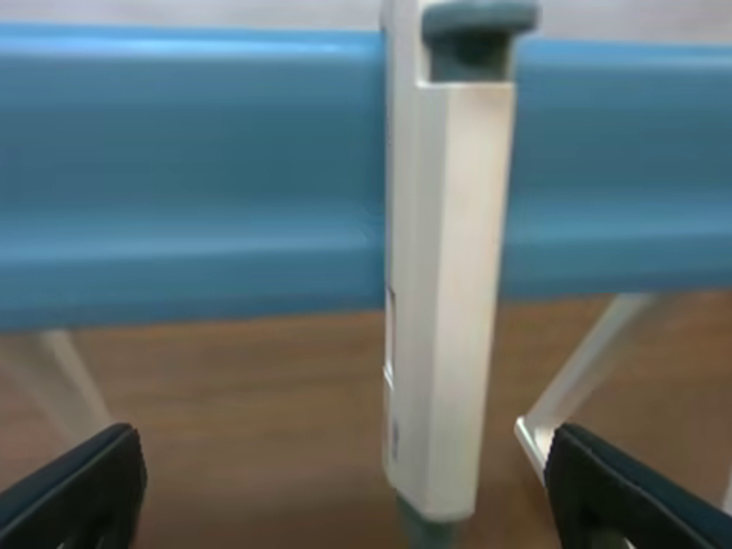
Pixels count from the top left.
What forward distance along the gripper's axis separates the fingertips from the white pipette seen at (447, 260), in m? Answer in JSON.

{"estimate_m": 0.03}

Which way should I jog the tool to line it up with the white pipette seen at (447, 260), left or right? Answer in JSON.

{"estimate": "right"}

